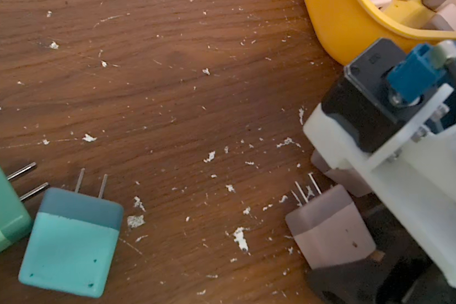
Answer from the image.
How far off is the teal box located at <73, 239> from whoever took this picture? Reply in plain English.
From the viewpoint of this photo, the teal box located at <73, 239> is 7.4 inches away.

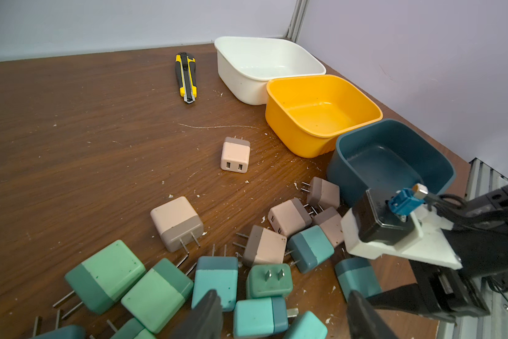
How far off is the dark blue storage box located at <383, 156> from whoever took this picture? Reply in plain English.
From the viewpoint of this photo, the dark blue storage box located at <383, 156> is 18.0 inches away.

